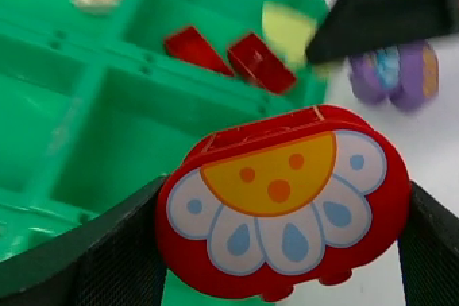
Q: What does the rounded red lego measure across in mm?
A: ~41 mm
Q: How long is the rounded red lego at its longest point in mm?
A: ~62 mm
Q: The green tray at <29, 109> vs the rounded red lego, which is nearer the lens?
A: The rounded red lego
